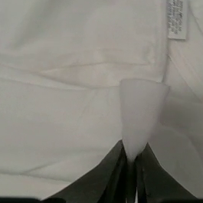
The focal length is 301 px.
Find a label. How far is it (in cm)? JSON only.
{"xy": [176, 16], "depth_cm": 20.7}
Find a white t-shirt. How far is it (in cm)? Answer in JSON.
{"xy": [47, 27], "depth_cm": 21.0}
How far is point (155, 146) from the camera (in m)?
0.22
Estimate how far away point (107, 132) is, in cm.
21.8
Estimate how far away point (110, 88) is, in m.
0.21
